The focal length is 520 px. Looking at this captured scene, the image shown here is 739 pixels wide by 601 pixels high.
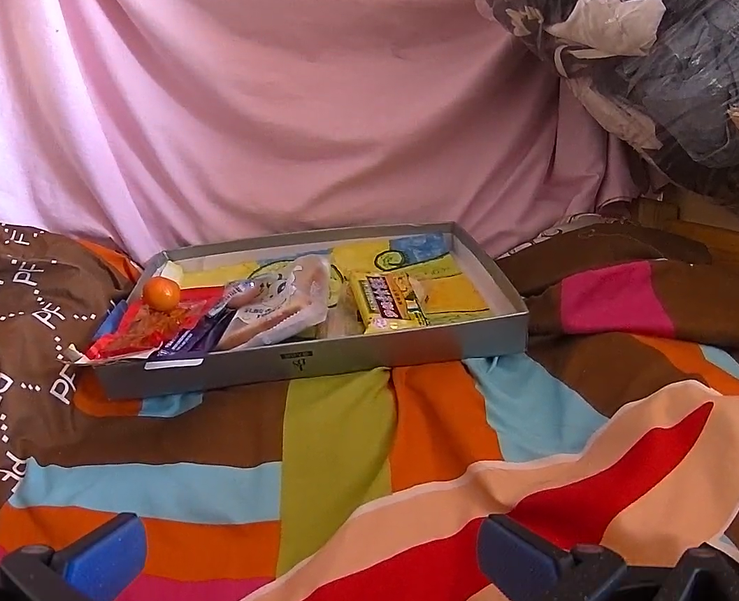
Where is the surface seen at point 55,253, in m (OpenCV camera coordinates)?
(-0.324, -0.062, 0.472)

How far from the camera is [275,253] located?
60.4 centimetres

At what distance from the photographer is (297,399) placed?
1.190 ft

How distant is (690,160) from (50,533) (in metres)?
0.619

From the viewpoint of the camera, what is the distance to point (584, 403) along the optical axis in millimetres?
332

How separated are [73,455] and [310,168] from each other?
0.407 m

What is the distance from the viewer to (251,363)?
1.249 feet

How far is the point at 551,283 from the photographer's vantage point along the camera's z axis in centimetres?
44.7

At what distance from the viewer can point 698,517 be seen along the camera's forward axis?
19.8 centimetres

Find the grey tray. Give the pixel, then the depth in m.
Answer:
(307, 355), 0.382 m

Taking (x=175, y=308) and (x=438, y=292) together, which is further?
(x=438, y=292)

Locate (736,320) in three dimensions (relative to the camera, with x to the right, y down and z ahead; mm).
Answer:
(302, 0, 348)

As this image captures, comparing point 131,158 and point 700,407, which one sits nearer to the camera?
point 700,407

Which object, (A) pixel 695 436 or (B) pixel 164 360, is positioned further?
(B) pixel 164 360

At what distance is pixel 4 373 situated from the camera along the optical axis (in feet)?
1.095

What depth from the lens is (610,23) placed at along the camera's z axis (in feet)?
1.251

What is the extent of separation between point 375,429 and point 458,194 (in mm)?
365

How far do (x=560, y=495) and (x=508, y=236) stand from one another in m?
0.396
